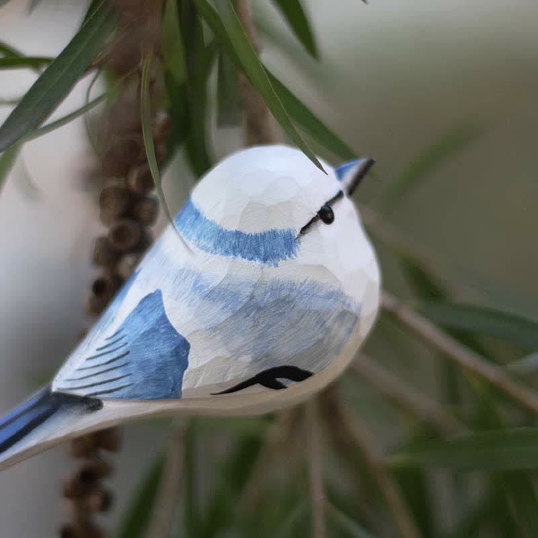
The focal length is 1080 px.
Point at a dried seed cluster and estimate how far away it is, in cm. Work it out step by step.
Position in the image: (116, 250)
Endpoints: (83, 536), (140, 0)
Size in pixels = √((140 - 83)² + (536 - 0)²) = 539 px
Physical size ≈ 9.5 cm
Depth = focal length · physical size / size in pixels = 1080 · 9.5 / 539 = 19.0 cm
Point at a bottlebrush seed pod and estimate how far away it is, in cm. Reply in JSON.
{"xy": [125, 235], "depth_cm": 19.0}
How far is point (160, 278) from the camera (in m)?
0.16
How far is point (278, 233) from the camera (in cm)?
16.3
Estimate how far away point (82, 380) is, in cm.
16.2
